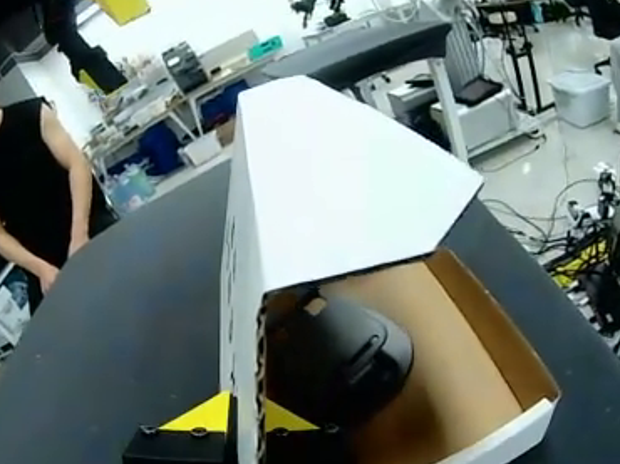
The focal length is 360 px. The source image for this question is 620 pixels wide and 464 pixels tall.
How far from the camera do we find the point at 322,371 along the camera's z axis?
0.178 metres

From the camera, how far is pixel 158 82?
4.144 m

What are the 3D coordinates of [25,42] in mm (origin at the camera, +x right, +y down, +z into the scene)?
(-3576, -2744, 3101)

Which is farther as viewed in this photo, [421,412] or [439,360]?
[439,360]

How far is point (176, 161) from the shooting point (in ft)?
13.823

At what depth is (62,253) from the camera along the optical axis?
999mm

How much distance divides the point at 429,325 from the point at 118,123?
16.062 ft

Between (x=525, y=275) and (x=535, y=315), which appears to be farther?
(x=525, y=275)

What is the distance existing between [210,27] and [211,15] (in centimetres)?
16.8

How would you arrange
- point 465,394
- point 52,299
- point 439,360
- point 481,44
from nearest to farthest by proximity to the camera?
point 465,394 → point 439,360 → point 52,299 → point 481,44

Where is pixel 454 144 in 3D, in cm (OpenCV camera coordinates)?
(67.1, -40.2, 149.6)

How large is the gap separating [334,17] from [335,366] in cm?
403.2

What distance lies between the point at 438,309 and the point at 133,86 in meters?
5.003

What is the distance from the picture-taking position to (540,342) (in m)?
0.158

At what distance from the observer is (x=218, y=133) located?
3.969 m

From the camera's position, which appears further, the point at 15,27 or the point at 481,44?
the point at 15,27

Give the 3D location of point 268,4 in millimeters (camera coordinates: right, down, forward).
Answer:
(-379, -2974, 3900)

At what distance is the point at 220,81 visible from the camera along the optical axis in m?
3.906

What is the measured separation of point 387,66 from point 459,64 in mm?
728

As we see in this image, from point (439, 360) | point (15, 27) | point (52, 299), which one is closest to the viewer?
point (439, 360)

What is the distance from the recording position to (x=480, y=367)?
16.2 cm

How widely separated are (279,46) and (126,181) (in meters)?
2.494

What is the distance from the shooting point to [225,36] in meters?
4.011
